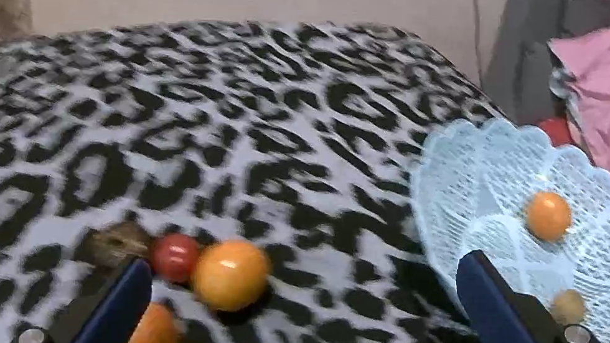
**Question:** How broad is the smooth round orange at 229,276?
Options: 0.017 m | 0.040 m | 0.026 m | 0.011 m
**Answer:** 0.040 m

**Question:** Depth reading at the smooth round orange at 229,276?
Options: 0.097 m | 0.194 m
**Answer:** 0.194 m

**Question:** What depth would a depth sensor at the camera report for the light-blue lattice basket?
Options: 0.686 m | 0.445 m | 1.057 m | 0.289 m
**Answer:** 0.289 m

